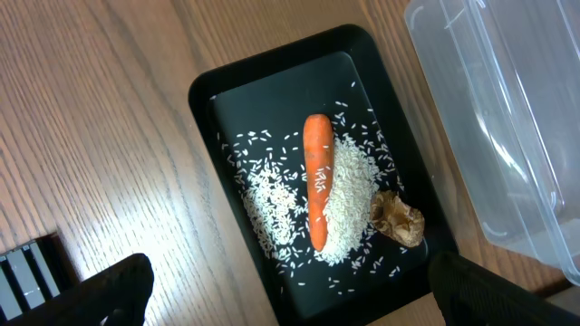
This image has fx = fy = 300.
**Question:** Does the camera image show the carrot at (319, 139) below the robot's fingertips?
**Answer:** No.

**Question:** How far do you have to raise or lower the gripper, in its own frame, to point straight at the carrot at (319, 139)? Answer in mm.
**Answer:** 35 mm down.

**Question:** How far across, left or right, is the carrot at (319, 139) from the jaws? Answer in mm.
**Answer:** 27 mm right.

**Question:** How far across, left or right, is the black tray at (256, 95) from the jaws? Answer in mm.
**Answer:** 37 mm left.

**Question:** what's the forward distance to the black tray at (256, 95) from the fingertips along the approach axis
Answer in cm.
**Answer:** 23.7 cm.

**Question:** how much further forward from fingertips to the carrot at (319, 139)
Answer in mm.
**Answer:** 200 mm.

